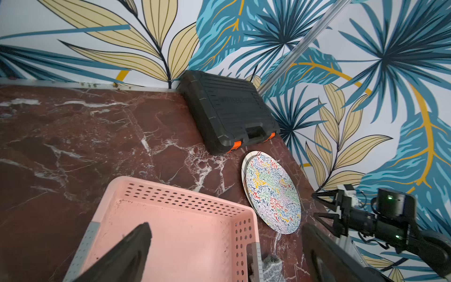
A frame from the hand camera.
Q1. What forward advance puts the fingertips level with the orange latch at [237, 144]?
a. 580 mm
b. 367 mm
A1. b.

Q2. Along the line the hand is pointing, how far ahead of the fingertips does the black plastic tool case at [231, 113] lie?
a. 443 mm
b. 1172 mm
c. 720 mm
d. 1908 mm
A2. a.

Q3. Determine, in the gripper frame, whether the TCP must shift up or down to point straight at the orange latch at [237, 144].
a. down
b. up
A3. a.

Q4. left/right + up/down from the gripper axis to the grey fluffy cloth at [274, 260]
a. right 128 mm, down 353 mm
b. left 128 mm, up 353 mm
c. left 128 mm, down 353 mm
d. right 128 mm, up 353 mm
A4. a.

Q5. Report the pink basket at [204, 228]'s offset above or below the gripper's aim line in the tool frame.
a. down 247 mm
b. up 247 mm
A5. a.

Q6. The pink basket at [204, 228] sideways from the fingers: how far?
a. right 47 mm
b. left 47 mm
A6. b.

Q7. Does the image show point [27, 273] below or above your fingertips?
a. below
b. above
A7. a.

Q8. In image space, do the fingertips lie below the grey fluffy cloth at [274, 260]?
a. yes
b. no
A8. b.

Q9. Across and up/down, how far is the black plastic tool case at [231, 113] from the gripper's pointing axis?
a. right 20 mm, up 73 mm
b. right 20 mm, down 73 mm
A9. b.

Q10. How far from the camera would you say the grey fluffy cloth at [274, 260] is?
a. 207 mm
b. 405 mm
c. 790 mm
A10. b.

